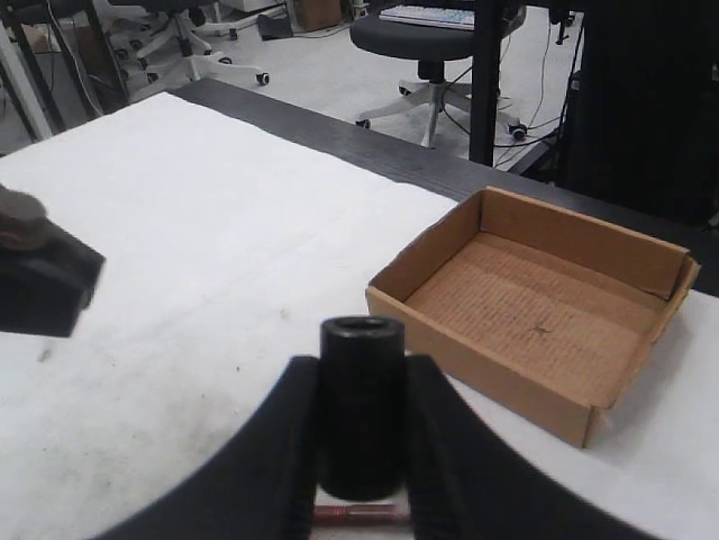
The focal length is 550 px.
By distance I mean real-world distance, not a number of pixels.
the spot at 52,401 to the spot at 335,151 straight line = 0.36 m
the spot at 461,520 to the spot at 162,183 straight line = 0.56 m
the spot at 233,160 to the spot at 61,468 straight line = 0.36 m
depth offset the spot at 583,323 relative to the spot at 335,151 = -0.23 m
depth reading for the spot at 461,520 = 0.07 m
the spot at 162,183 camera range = 0.57 m
